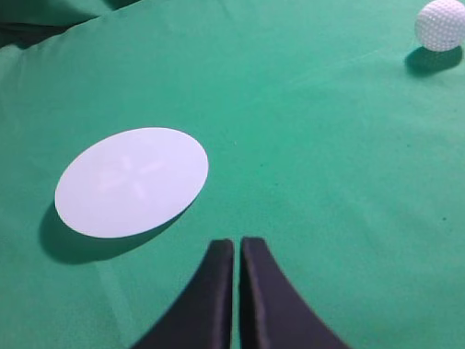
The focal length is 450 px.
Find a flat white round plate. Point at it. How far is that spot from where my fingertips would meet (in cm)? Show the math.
Where the fingertips would meet: at (238, 273), depth ≈ 12.0 cm
Flat white round plate: at (131, 181), depth ≈ 33.9 cm
Forward = object depth − fingertip depth = 33.9 − 12.0 = 21.9 cm
Right of the fingertips ≈ -7.6 cm
Down from the fingertips ≈ -1.1 cm
Distance = √(forward² + right² + down²) = √(21.9² + (-7.6)² + (-1.1)²) = 23.2 cm
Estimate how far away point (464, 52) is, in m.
0.348
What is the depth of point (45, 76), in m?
0.548
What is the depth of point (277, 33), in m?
0.462
